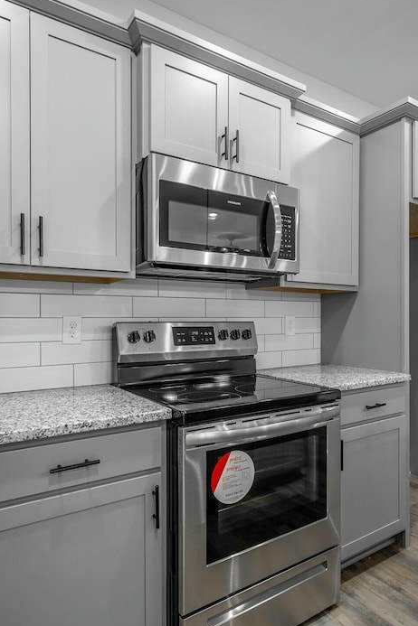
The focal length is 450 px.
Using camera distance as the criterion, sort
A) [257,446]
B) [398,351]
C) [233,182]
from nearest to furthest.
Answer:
[257,446]
[233,182]
[398,351]

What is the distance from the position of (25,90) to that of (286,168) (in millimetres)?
1195

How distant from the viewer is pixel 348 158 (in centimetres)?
264

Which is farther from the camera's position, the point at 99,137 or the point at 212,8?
the point at 212,8

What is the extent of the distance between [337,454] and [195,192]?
1.29m

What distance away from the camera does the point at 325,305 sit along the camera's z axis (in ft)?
9.62

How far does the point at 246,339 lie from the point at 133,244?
2.80 ft

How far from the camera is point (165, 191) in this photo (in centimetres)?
186

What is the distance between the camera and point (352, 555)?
213 cm

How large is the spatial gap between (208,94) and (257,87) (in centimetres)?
30

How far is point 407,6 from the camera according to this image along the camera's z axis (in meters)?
2.29

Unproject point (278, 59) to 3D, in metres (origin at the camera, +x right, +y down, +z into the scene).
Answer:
(0.43, -1.58, 2.82)

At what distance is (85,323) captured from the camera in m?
2.07

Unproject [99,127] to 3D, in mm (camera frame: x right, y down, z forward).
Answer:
(-432, -739, 1841)

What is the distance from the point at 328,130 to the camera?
2.55m

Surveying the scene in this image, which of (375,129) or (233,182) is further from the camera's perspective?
(375,129)

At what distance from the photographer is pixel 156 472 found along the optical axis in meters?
1.53

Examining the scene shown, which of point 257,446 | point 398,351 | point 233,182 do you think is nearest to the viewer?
point 257,446

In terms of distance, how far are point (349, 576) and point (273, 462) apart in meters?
0.93

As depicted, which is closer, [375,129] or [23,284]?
[23,284]

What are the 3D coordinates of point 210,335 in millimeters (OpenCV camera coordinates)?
(10, 116, 2305)

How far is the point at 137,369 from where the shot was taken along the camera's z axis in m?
2.07

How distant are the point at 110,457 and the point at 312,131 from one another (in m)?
2.00
